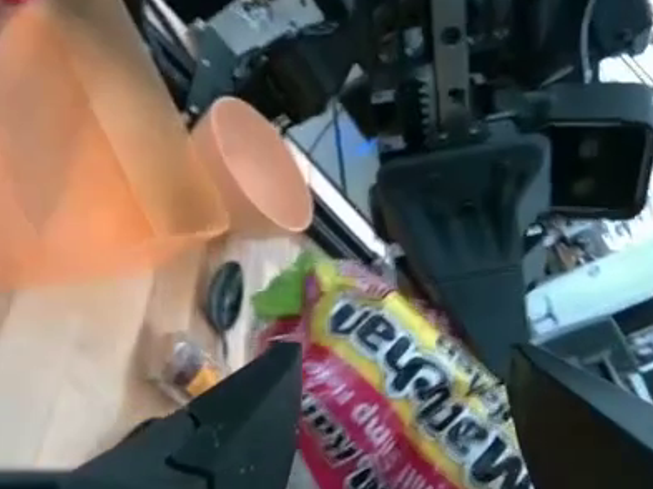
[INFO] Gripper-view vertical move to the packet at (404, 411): down
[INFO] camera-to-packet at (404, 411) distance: 14 centimetres
